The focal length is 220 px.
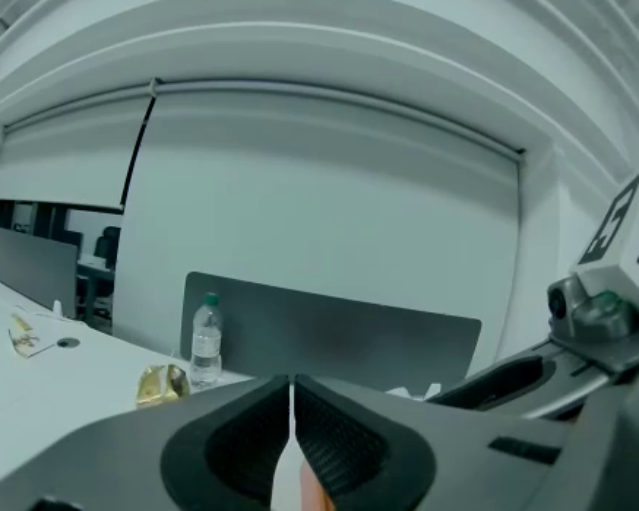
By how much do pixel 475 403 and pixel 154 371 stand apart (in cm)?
49.1

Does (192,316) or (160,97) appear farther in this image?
(160,97)

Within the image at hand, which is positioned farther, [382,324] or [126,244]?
[126,244]

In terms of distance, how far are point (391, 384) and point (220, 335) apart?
450 millimetres

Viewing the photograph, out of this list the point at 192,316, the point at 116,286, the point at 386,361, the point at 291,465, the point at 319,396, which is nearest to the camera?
the point at 319,396

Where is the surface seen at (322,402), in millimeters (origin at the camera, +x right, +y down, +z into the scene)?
(3, 62, 83)

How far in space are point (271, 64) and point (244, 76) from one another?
0.134 metres

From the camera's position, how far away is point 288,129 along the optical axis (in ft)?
2.532

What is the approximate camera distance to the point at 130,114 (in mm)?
717

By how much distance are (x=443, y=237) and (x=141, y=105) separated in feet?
4.693

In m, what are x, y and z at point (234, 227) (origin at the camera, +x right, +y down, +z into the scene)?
(-0.299, -0.104, 0.746)

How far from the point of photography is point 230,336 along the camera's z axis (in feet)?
1.581

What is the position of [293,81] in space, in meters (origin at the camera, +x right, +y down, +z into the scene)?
(-0.086, -0.702, 0.758)

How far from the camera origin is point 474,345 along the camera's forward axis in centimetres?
54.3

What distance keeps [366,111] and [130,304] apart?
4.049 ft

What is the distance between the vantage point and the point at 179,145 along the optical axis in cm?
73.3

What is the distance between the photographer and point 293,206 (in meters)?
0.765

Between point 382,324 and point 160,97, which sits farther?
point 160,97

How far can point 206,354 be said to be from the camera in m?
0.402

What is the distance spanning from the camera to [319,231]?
771 millimetres

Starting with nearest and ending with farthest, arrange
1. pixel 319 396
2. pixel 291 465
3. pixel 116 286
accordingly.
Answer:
pixel 319 396 < pixel 291 465 < pixel 116 286

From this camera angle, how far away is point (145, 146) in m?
0.719

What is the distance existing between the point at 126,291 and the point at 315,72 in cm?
114.6
